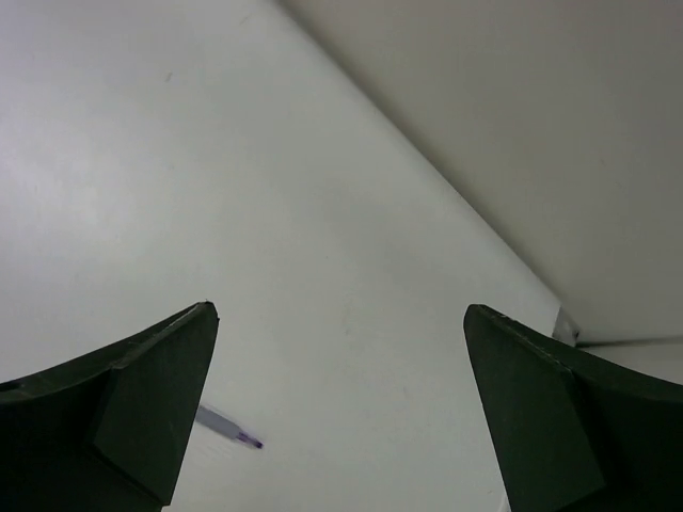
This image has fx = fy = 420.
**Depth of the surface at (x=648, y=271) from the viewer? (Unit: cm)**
Approximately 47.5 cm.

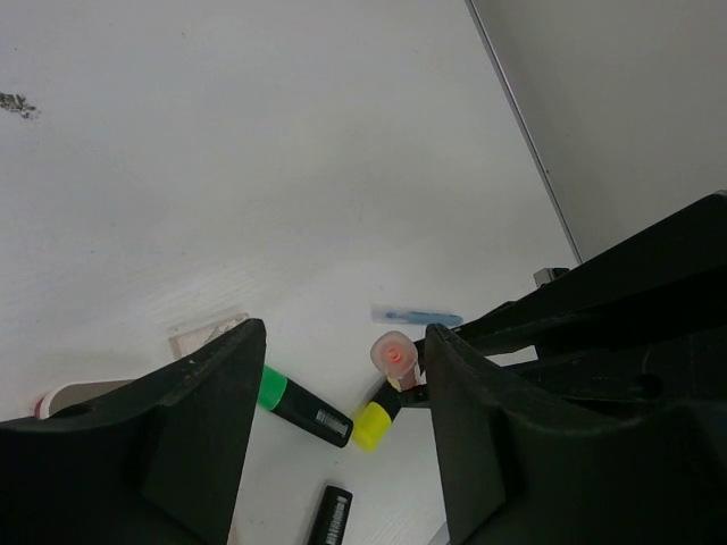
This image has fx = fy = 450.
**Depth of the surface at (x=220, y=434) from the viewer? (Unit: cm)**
Approximately 10.4 cm.

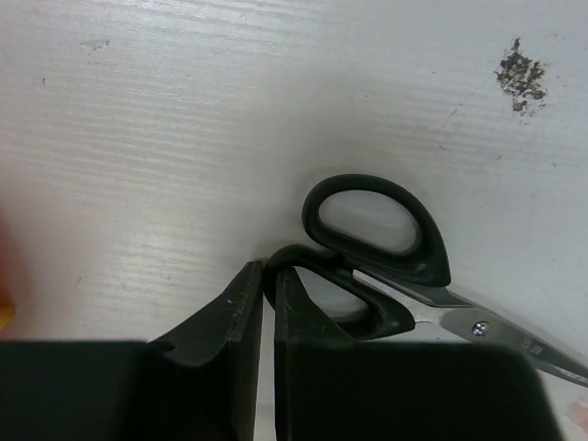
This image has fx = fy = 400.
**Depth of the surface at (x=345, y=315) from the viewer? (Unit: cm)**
Approximately 15.8 cm.

